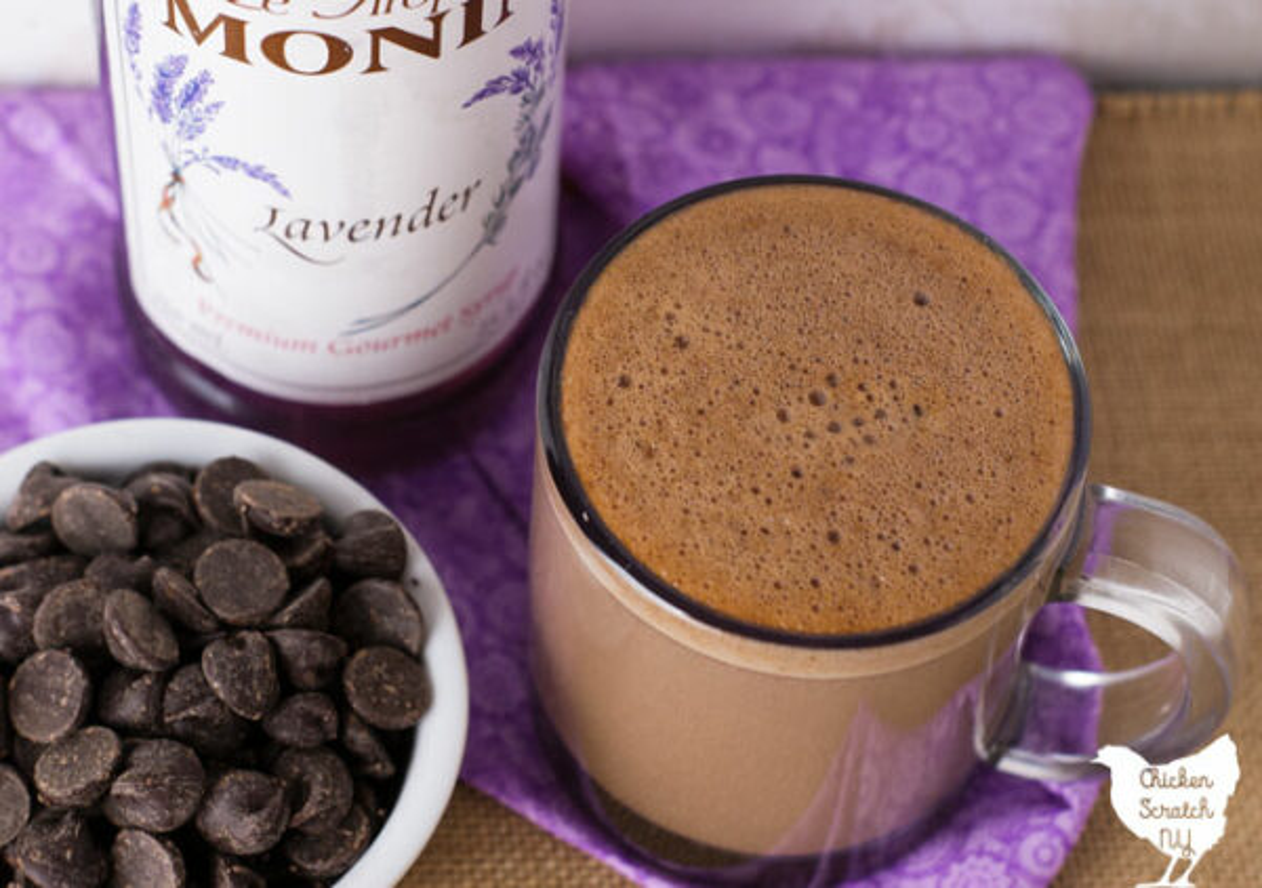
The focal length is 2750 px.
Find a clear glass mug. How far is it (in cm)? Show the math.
Pixel: (859, 695)
Edges: (537, 676), (1244, 638)
Span in pixels = sqrt((1244 - 537)^2 + (676 - 638)^2) = 708 px
Actual span: about 11.1 cm
Depth = focal length * actual span / span in pixels = 2750 * 11.1 / 708 = 43.1 cm
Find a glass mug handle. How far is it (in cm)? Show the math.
Pixel: (1155, 600)
Edges: (1063, 779), (1197, 518)
Span in pixels = sqrt((1197 - 1063)^2 + (779 - 518)^2) = 293 px
Actual span: about 4.6 cm
Depth = focal length * actual span / span in pixels = 2750 * 4.6 / 293 = 43.2 cm
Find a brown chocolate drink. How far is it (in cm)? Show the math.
Pixel: (796, 514)
Edges: (733, 849), (852, 186)
Span in pixels = sqrt((852 - 733)^2 + (849 - 186)^2) = 674 px
Actual span: about 10.4 cm
Depth = focal length * actual span / span in pixels = 2750 * 10.4 / 674 = 42.4 cm
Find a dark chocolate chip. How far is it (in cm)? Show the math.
Pixel: (200, 714)
Edges: (171, 678), (234, 750)
Span in pixels = sqrt((234 - 171)^2 + (750 - 678)^2) = 96 px
Actual span: about 1.5 cm
Depth = focal length * actual span / span in pixels = 2750 * 1.5 / 96 = 43.0 cm
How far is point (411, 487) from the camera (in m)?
0.52
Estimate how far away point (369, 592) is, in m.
0.45
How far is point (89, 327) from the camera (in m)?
0.53
